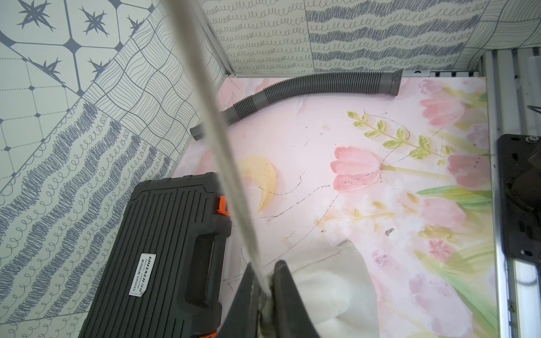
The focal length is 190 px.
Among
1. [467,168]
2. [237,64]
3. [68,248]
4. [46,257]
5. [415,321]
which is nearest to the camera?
[415,321]

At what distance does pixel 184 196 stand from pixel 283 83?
14.95 inches

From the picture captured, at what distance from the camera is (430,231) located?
1.049ft

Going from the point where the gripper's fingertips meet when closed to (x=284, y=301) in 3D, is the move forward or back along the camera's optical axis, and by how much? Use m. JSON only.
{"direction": "back", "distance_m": 0.027}

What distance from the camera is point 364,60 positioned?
21.26 inches

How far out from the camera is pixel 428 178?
1.164ft

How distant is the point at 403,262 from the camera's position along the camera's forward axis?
12.39 inches

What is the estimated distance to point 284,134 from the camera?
509 millimetres

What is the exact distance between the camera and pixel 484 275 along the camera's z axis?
0.913 ft

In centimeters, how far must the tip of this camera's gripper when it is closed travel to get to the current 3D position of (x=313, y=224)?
31.4

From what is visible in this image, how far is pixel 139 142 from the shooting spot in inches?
20.27

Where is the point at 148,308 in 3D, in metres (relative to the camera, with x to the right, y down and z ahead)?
(-0.213, 0.244, 0.343)

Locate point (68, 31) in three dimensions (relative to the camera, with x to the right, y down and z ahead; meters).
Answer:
(-0.384, -0.241, 0.366)

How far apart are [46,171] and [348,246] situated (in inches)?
23.40

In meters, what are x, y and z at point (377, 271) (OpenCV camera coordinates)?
(0.187, 0.170, 0.321)

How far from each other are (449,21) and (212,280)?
27.36 inches

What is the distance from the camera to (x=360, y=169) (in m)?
0.404

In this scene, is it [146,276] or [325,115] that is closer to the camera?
[146,276]

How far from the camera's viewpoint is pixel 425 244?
1.035 ft

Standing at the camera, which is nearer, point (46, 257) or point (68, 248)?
point (46, 257)

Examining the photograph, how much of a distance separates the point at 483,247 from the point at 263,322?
1.312 ft

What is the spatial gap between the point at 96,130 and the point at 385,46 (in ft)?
2.391

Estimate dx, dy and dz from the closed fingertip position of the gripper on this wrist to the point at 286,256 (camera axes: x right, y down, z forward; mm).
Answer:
(39, 121, 282)

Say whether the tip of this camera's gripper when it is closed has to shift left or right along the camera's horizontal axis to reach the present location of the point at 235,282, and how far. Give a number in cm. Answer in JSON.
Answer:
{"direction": "left", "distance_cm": 6.4}

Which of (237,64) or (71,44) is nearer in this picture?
(71,44)

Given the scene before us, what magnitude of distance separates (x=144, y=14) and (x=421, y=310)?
31.41 inches

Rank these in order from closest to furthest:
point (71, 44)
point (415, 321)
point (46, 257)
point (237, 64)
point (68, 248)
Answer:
point (415, 321) < point (71, 44) < point (46, 257) < point (68, 248) < point (237, 64)
